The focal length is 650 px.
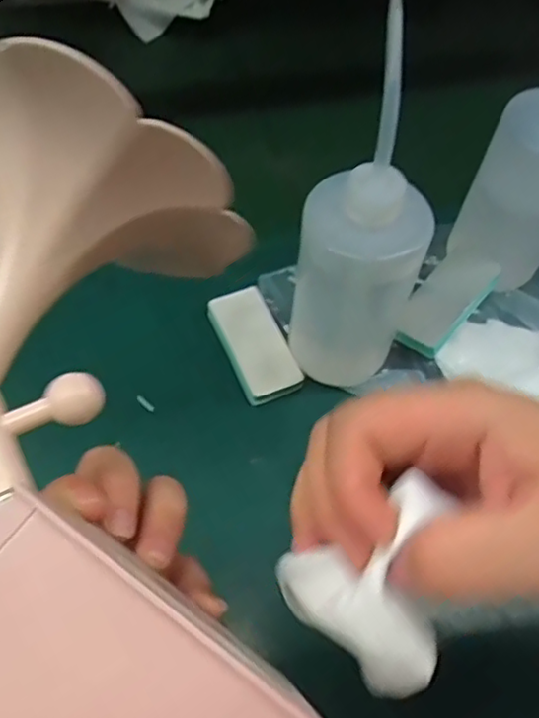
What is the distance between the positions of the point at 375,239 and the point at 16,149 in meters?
0.212

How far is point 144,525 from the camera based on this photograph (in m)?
0.262

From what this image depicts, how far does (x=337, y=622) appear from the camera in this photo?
218 millimetres

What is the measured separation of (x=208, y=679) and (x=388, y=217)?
27.6cm

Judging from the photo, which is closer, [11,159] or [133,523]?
[11,159]

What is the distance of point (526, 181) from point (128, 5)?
0.484m

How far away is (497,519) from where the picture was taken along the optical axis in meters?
0.200

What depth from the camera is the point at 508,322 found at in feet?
1.685

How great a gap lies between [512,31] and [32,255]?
0.739 metres

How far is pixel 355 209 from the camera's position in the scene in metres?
0.363

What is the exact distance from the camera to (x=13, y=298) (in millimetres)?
222

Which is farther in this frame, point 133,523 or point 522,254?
point 522,254

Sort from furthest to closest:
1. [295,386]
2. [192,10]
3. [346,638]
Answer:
[192,10], [295,386], [346,638]

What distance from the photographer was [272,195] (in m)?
0.611

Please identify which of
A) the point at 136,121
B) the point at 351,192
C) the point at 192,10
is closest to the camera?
the point at 136,121

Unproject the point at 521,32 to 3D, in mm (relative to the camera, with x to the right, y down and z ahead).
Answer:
(291, -377, 751)

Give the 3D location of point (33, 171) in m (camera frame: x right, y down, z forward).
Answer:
(-0.078, -0.062, 0.218)

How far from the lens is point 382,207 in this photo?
0.362 metres

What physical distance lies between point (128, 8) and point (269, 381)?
0.483 m

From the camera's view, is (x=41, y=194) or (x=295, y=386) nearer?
(x=41, y=194)

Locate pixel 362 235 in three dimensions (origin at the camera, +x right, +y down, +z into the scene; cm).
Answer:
(5.3, -7.0, 36.9)

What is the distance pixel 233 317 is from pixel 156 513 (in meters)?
0.231

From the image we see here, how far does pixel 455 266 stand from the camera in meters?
0.482
